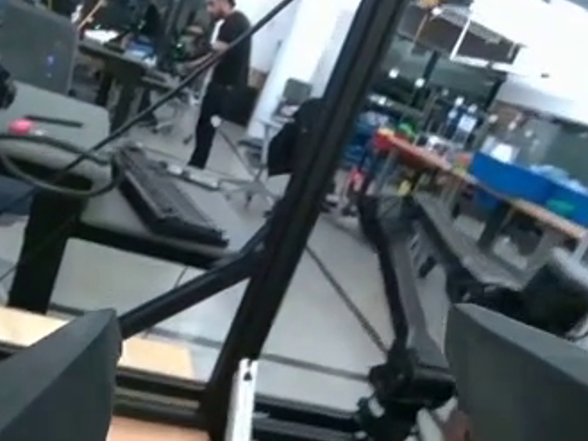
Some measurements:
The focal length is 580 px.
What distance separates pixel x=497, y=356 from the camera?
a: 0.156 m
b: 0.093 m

b: 0.093 m

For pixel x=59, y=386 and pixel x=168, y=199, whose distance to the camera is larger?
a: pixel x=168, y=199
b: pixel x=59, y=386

a: pixel x=168, y=199

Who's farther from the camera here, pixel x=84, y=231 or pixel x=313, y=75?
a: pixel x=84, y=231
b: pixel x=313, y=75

b: pixel x=313, y=75

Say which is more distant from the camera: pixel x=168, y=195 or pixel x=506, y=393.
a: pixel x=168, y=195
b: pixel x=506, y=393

a: pixel x=168, y=195

